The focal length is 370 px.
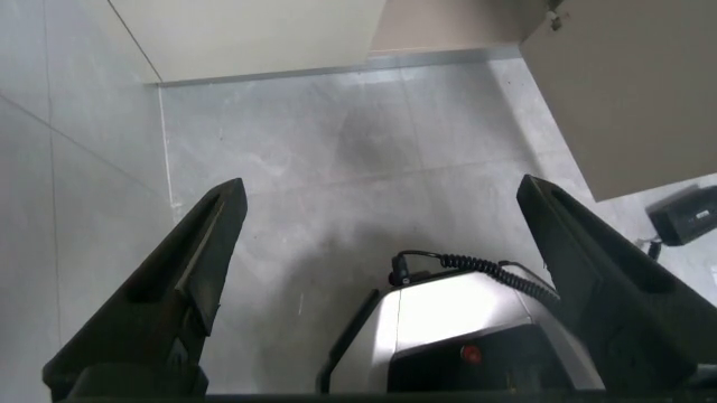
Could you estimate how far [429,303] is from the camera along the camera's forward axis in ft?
1.801

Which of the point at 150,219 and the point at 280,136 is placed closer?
the point at 150,219

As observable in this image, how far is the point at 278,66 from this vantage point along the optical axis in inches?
27.92

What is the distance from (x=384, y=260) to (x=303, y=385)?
312 mm

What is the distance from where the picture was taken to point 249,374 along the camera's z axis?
0.736 meters

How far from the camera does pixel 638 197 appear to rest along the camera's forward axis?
0.956 m

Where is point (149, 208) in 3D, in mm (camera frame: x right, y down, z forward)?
(-361, 4, 628)

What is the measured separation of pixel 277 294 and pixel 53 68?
0.534 m

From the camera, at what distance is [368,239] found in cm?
81.8

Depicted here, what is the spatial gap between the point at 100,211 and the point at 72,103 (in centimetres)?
12.9

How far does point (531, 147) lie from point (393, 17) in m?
0.474

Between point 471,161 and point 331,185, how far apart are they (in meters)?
0.351

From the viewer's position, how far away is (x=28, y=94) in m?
0.339

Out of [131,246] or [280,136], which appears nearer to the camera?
[131,246]

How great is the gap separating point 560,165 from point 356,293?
61.9 cm

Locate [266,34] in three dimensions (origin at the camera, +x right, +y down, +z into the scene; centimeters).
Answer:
(-15.5, -28.7, 60.7)

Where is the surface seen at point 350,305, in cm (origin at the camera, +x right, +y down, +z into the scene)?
(-1.9, 21.4, 79.3)

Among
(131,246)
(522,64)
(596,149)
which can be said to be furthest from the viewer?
(522,64)

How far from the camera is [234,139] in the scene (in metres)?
0.797

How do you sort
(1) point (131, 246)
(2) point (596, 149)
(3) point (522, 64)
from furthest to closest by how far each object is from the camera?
1. (3) point (522, 64)
2. (2) point (596, 149)
3. (1) point (131, 246)

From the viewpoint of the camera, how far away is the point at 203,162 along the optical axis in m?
0.777

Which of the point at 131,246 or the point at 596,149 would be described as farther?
the point at 596,149

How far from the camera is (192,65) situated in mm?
645
